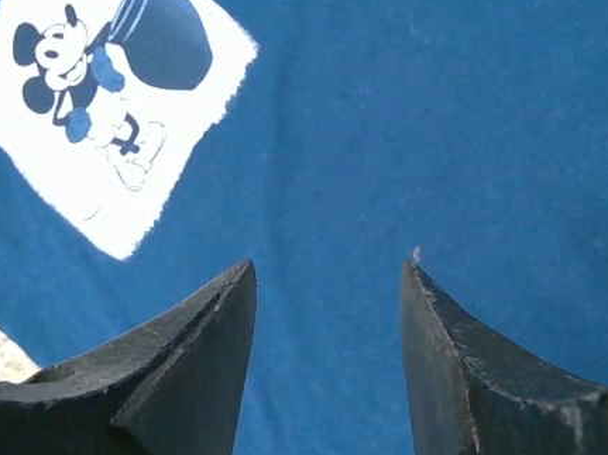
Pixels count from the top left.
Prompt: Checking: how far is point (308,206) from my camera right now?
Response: 30.9 centimeters

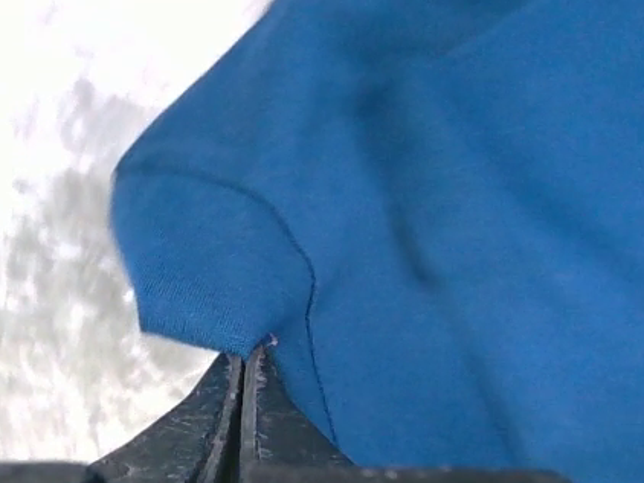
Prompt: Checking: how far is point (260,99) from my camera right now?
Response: 18.9 centimeters

